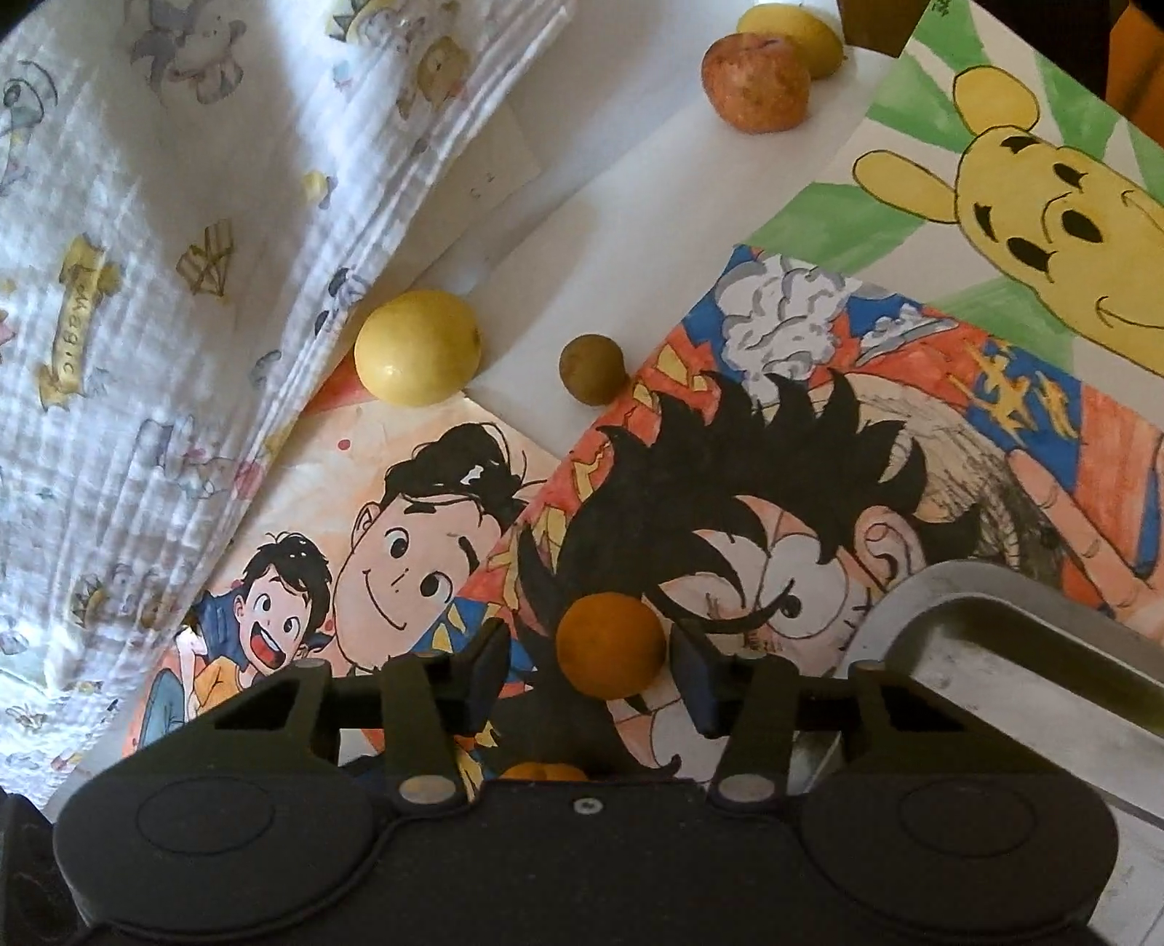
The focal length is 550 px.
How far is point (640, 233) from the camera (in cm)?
24.9
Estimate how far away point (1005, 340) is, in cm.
15.0
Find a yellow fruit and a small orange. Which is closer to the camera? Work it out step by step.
Yellow fruit: pixel (418, 349), depth ≈ 22.0 cm
Small orange: pixel (612, 642), depth ≈ 15.3 cm
Comparison: 15.3 < 22.0
Closer: small orange
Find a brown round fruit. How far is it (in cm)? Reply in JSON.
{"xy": [757, 80], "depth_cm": 21.0}
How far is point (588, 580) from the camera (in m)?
0.190
